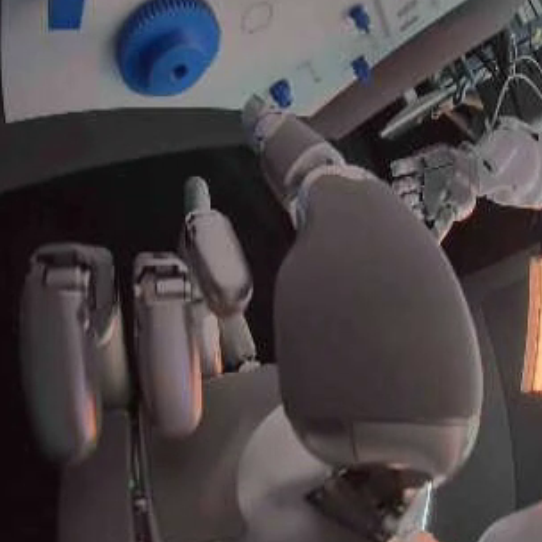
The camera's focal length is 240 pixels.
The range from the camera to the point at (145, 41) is 84 mm.
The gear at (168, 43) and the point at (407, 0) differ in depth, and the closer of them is the gear at (168, 43).
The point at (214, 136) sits 276 mm from the camera.
